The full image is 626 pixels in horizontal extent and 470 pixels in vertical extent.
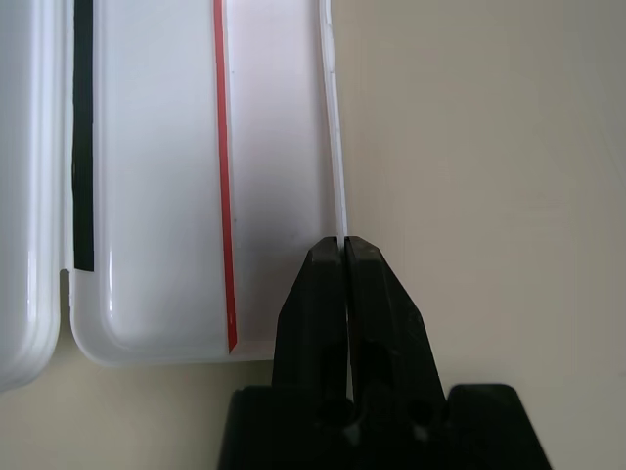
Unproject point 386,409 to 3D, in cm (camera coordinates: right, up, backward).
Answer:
(1.2, -2.8, -6.3)

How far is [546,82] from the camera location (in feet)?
0.467

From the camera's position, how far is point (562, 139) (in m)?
0.138

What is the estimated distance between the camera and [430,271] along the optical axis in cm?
13.0

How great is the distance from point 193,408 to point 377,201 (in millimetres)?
93

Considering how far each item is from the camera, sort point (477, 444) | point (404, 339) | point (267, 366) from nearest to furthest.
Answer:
point (477, 444), point (404, 339), point (267, 366)

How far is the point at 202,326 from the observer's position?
4.96 inches

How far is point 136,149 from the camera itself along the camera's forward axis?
131 millimetres

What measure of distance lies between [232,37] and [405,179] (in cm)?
8.0

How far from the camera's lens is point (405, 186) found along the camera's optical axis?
5.26 inches

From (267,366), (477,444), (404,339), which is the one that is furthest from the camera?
(267,366)

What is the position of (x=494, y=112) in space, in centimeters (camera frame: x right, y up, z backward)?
(6.7, 4.6, -14.1)

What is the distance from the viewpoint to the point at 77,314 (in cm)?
12.1

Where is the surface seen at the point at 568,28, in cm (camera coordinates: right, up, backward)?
(9.8, 7.9, -14.6)

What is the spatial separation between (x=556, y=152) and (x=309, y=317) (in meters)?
0.115

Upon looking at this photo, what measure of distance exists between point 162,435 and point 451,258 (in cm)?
11.3

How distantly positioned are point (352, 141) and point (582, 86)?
8.9 centimetres

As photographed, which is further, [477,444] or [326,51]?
[326,51]

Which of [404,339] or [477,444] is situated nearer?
[477,444]

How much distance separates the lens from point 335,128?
133mm

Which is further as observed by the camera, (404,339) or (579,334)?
(579,334)

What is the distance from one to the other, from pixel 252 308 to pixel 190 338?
23mm

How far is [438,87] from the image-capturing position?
0.139 meters
